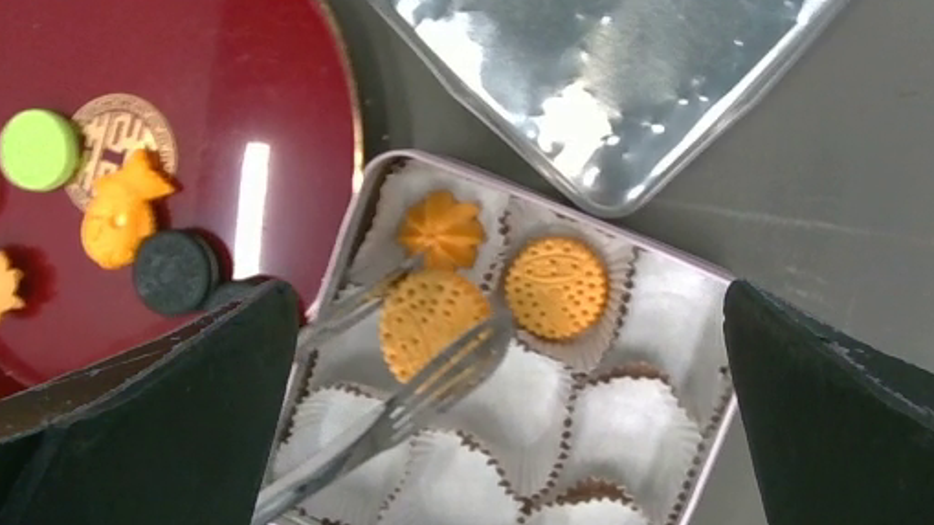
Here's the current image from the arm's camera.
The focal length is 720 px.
Seen from the wrist camera, if the gripper carried a box over to the round green cookie at <39, 151>, which way would the gripper move, left or right? Answer: left
Which direction, left or right, would a camera pan that heads toward the round green cookie at <39, 151>? Answer: left
